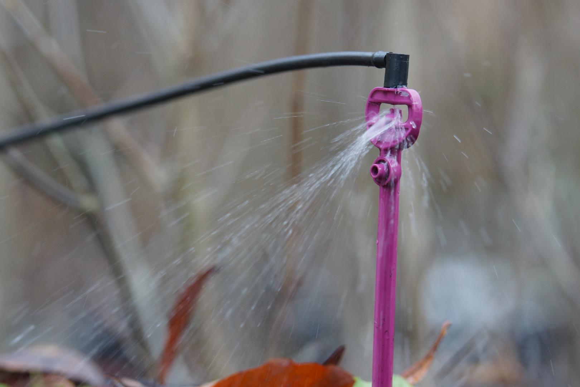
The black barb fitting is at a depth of three hundred thirty-five millimetres.
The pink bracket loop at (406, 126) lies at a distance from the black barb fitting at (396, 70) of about twenty-five millimetres.
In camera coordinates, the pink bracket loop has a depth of three hundred thirty-one millimetres.
